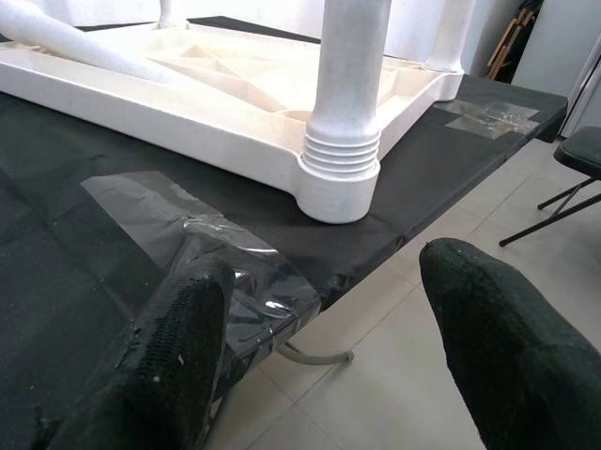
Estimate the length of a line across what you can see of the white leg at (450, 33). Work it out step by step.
True size ≈ 3.6 cm
Edges: (438, 31), (466, 37)
Apparent size = √((466 - 438)² + (37 - 31)²) = 29 px
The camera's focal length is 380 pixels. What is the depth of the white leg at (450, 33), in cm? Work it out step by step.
Depth = focal length · true size / apparent size = 380 · 3.6 / 29 = 47.2 cm
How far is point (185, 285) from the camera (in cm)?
7.8
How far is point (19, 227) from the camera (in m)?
0.227
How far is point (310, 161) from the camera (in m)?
0.245
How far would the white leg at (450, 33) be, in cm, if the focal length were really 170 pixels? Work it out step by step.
Depth = focal length · true size / apparent size = 170 · 3.6 / 29 = 21.1 cm
